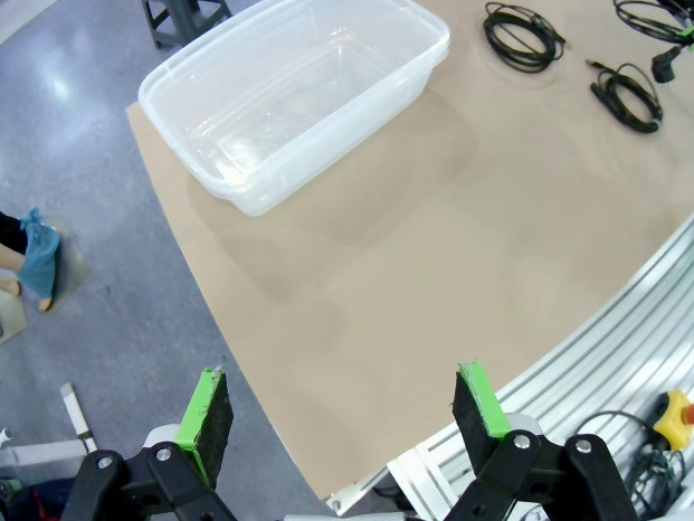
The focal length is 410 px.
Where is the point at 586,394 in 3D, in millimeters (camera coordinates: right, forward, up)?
(378, 537, -208)

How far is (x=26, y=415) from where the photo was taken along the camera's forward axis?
1.222m

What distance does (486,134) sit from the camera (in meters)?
0.502

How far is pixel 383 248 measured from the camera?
45.4 cm

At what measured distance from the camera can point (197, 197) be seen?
475 mm

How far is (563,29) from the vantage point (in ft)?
1.896

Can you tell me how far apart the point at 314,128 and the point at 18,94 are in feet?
8.556

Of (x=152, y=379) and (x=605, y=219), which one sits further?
(x=152, y=379)

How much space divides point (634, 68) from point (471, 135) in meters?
0.424

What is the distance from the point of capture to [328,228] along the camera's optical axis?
46.2 cm

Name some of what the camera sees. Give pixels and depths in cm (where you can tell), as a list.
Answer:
- container (294, 90): 50.9 cm
- cables (523, 34)

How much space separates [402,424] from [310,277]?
0.614 ft

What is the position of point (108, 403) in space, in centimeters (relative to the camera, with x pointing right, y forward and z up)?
(-88.0, 125.4, -52.2)

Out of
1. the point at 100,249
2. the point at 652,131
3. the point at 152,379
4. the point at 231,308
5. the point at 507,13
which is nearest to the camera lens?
the point at 231,308

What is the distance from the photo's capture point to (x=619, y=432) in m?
0.515

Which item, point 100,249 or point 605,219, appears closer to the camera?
point 605,219

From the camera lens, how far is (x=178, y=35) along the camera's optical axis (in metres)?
1.605

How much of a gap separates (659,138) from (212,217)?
0.701 meters
